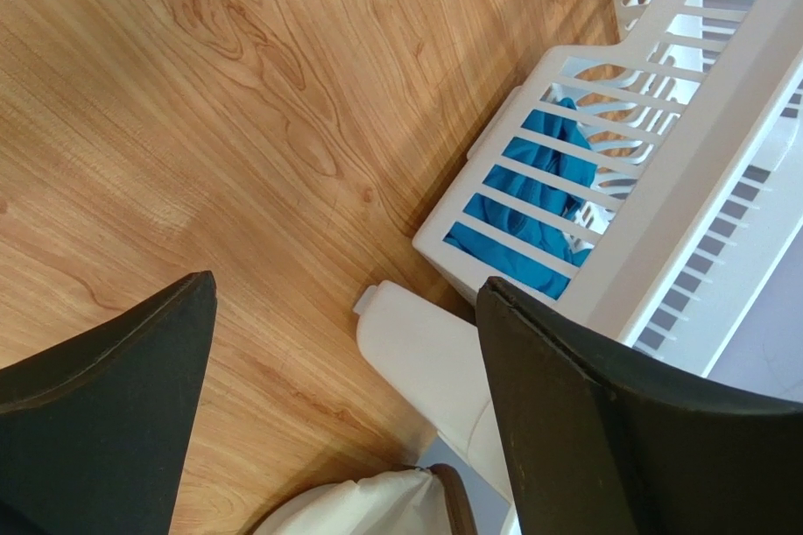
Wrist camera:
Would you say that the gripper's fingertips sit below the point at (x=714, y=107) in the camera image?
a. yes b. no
a. yes

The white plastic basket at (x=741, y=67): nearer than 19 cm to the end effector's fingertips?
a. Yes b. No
b. No

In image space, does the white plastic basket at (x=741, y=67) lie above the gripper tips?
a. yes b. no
a. yes

